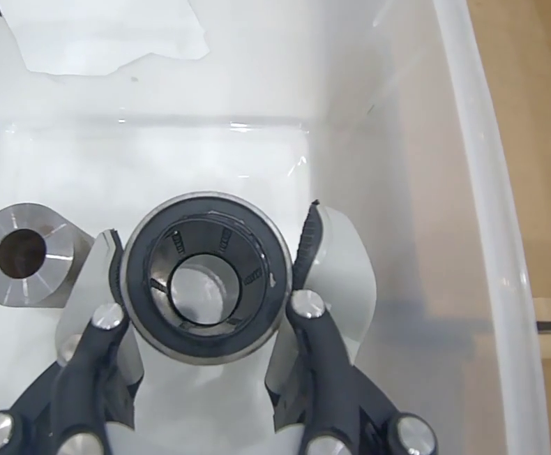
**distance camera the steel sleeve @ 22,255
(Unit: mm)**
~109 mm

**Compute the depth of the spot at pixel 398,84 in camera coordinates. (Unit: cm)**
~12.0 cm

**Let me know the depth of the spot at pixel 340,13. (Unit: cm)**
~12.8 cm

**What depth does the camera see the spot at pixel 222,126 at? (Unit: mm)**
~187 mm

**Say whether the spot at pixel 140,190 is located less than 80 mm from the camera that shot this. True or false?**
false

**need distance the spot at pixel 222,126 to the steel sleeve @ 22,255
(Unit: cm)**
~12.0 cm

